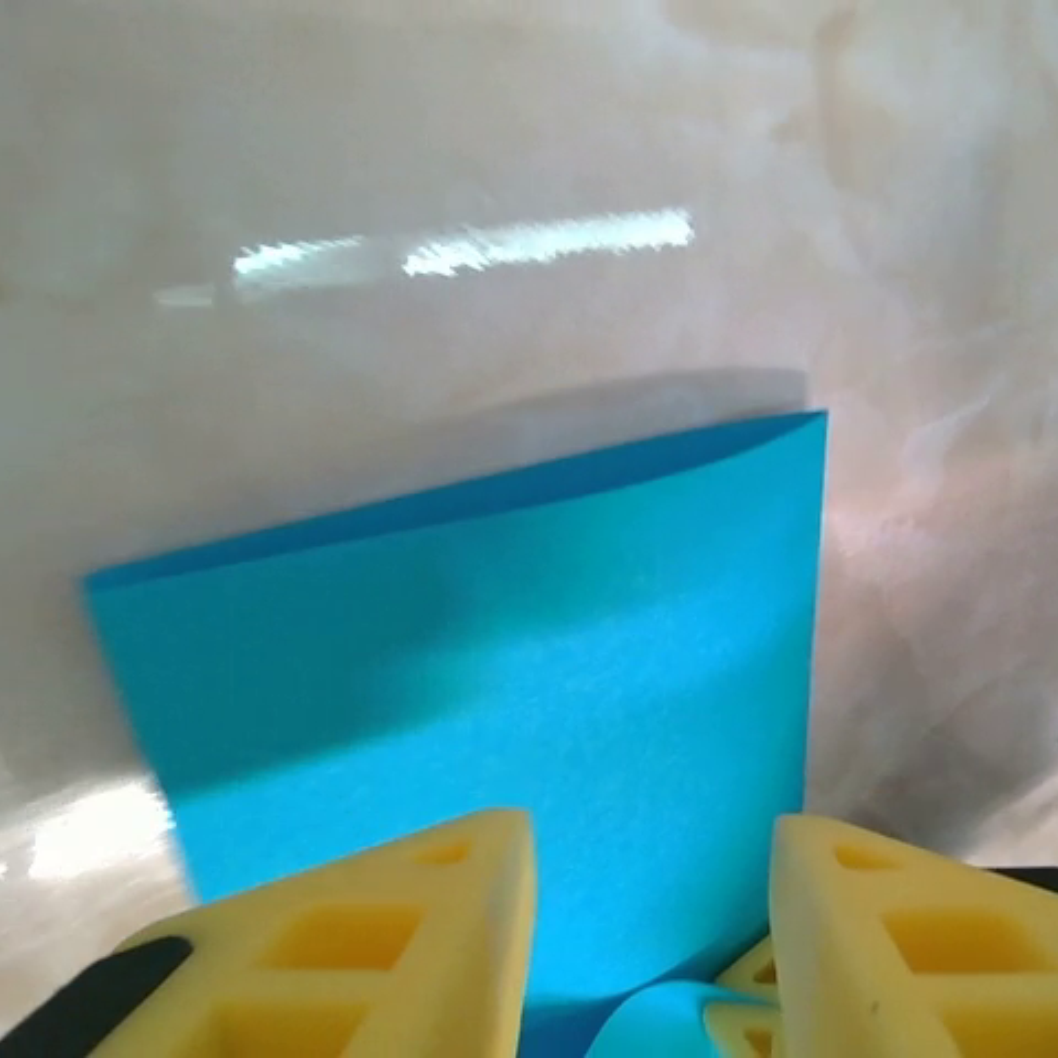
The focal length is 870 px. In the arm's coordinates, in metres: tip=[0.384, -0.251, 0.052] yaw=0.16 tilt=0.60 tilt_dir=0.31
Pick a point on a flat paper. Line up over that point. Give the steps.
Flat paper: at (532, 640)
Where the gripper would land: (524, 719)
Gap right in the picture ≈ 0.002 m
Gap up in the picture ≈ 0.012 m
Picture right, in the arm's axes = (cos(yaw), sin(yaw)) = (cos(0.16), sin(0.16)) = (0.987, 0.159)
Picture up, in the arm's axes = (-sin(yaw), cos(yaw)) = (-0.159, 0.987)
Move = gap right × picture right + gap up × picture up = 0.002 × (0.987, 0.159) + 0.012 × (-0.159, 0.987) = (0.000, 0.012) m
Target = tip + move = (0.384, -0.251) + (0.000, 0.012) = (0.384, -0.239) m
Distance to move = √(0.000² + 0.012²) = 0.012 m
Lined up already (within 0.02 m)? 0.012 < 0.02, so yes
